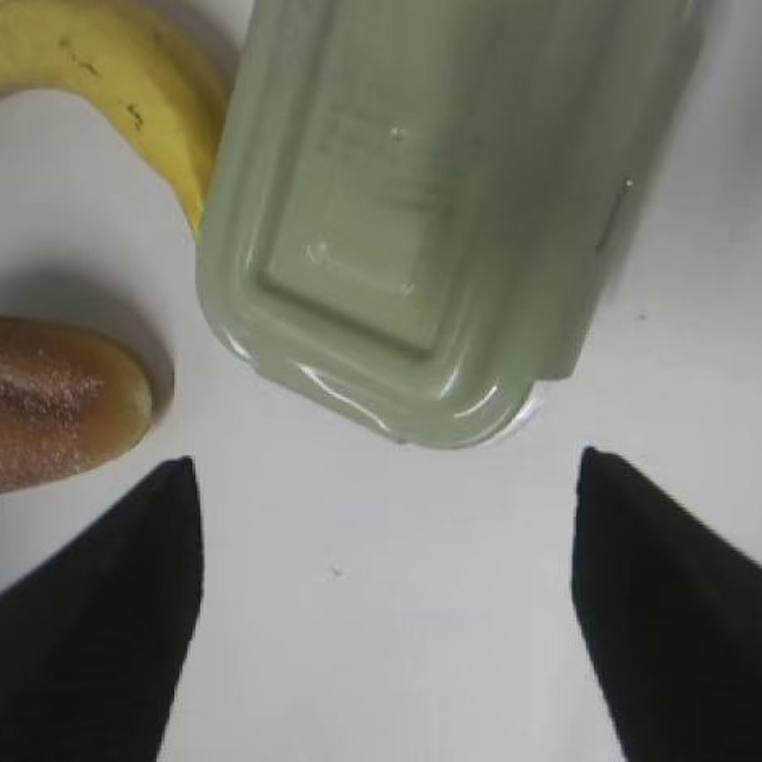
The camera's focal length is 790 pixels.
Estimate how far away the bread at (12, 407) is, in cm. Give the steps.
Physical span: about 6.0 cm
Endpoints: (12, 318), (12, 489)
Span in the image = 489 - 318 = 171 px
Distance = focal length * physical span / span in the image = 790 * 6.0 / 171 = 27.7 cm
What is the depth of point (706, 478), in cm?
23.3
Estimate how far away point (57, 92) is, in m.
0.304
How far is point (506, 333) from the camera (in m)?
0.195
